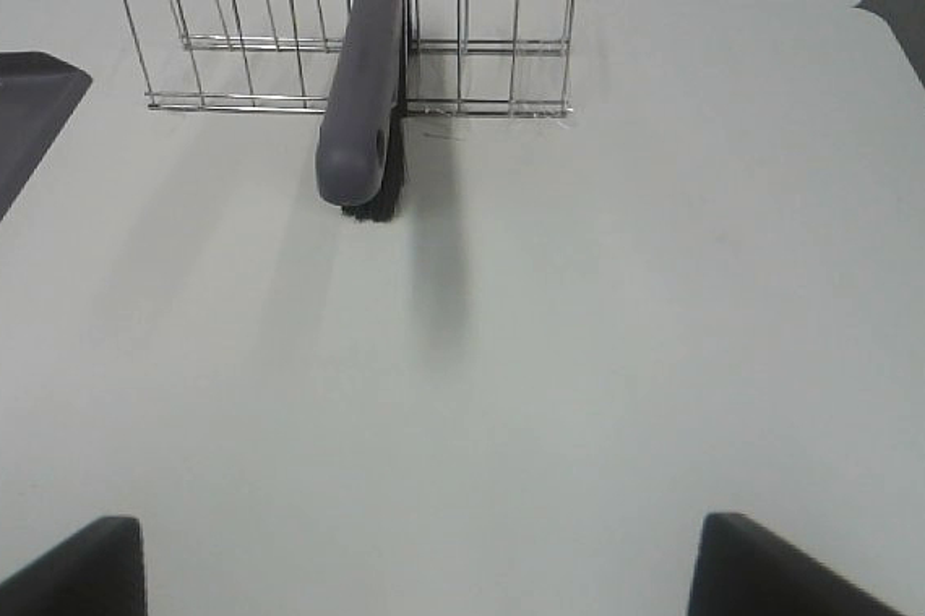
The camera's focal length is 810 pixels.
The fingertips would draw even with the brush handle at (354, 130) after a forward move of 25.4 cm.
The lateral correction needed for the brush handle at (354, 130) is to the left.
